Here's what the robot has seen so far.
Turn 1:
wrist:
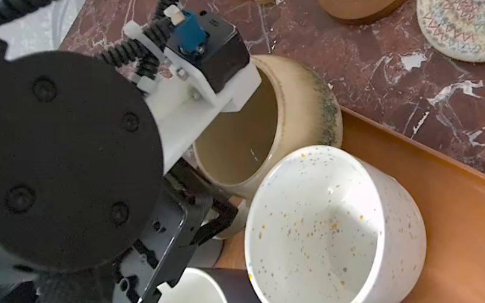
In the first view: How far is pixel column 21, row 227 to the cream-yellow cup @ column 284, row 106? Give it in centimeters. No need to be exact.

Roughly 17 cm

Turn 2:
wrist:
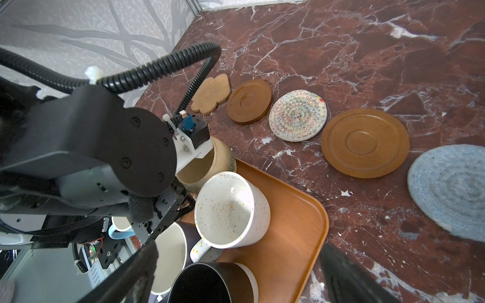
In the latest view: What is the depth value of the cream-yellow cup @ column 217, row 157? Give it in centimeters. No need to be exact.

Roughly 26 cm

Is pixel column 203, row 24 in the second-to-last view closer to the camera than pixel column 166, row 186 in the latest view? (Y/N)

N

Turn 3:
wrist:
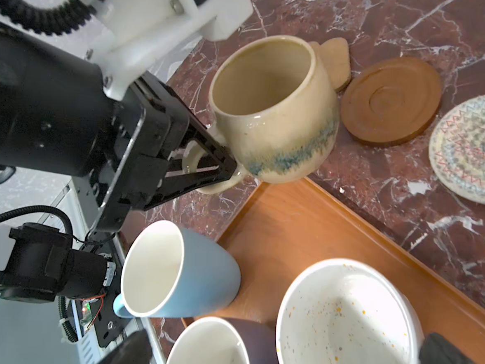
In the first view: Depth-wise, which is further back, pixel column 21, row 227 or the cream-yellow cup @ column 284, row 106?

The cream-yellow cup @ column 284, row 106

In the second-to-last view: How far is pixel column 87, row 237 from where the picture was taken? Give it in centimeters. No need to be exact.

Roughly 40 cm

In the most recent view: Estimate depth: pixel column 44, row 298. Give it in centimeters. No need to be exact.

Roughly 40 cm

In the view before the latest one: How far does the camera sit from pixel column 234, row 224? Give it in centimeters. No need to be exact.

Roughly 29 cm

